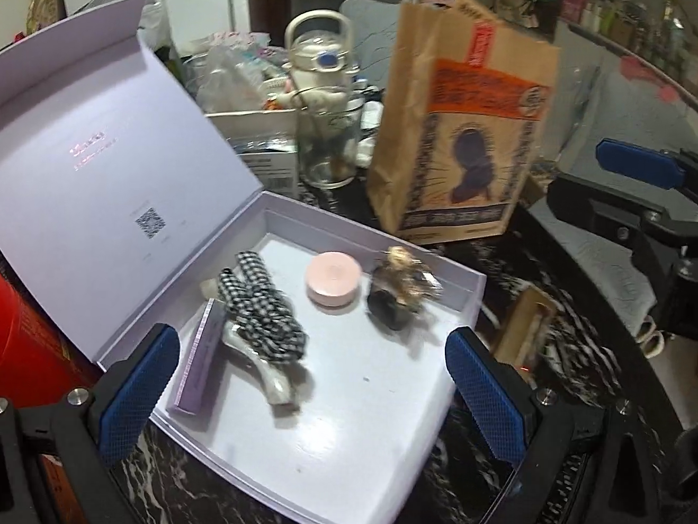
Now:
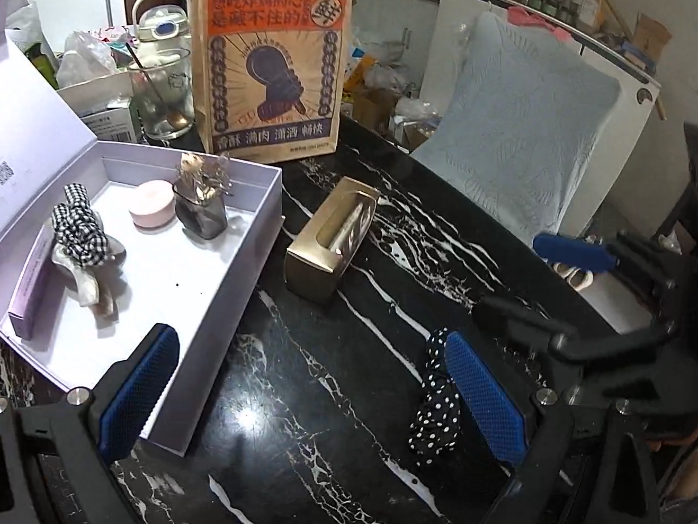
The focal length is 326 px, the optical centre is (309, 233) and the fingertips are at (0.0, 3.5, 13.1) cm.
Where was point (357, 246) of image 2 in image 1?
[535, 359]
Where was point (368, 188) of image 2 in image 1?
[547, 299]
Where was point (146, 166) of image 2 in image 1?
[323, 232]
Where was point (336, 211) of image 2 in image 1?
[523, 324]
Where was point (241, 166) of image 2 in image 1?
[444, 263]
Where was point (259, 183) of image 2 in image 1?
[463, 285]
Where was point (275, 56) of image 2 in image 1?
[478, 141]
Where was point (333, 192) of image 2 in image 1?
[522, 302]
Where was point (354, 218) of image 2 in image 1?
[534, 329]
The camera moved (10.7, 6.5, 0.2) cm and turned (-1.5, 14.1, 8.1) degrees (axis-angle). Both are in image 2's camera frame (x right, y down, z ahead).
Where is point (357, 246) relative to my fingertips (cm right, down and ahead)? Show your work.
Same point in image 1: (535, 359)
Lens distortion: too large to triangulate
Depth ≈ 25.4 cm
Right of the camera = (x − centre x) × depth / focal length = (357 − 309) × 25.4 / 326 = 3.7 cm
Down from the camera = (y − centre y) × depth / focal length = (246 − 233) × 25.4 / 326 = 1.0 cm
Offset = (right, down, depth) − fingertips = (3.7, 1.0, 25.4) − (0.0, 3.5, 13.1) = (3.7, -2.5, 12.3) cm
Would closing now pinch that exact spot? no
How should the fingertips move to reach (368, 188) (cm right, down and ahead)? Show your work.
Same point in image 1: (547, 299)
Lens distortion: too large to triangulate
Depth ≈ 27.8 cm
Right of the camera = (x − centre x) × depth / focal length = (368 − 309) × 27.8 / 326 = 5.0 cm
Down from the camera = (y − centre y) × depth / focal length = (188 − 233) × 27.8 / 326 = -3.8 cm
Offset = (right, down, depth) − fingertips = (5.0, -3.8, 27.8) − (0.0, 3.5, 13.1) = (5.0, -7.3, 14.7) cm
Would closing now pinch that exact spot? no
